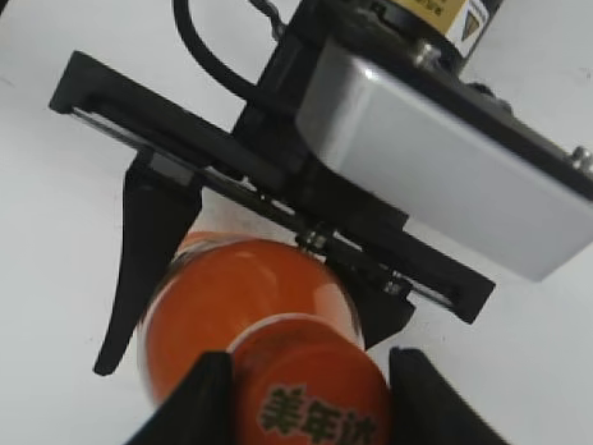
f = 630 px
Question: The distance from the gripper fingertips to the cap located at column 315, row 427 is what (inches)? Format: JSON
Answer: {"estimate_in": 0.5}

